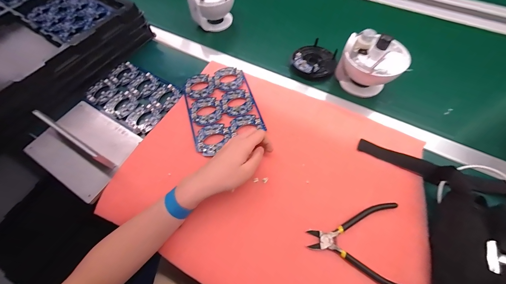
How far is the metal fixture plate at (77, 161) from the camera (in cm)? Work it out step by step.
Edge pixels: (28, 144), (97, 198)
Physical size ≈ 16.5 cm
Size in the image = √((97 - 28)² + (198 - 144)²) = 88 px
Focal length ≈ 220 px
Depth = focal length · physical size / size in the image = 220 · 16.5 / 88 = 41.2 cm
